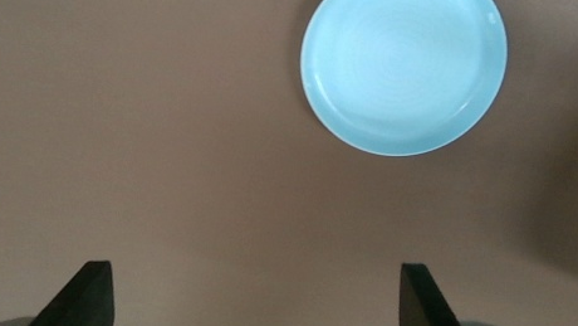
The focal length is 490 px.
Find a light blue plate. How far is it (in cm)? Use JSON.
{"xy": [403, 63], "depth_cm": 45.9}
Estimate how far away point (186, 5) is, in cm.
45.6
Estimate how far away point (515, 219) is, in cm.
51.5
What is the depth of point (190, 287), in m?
0.565
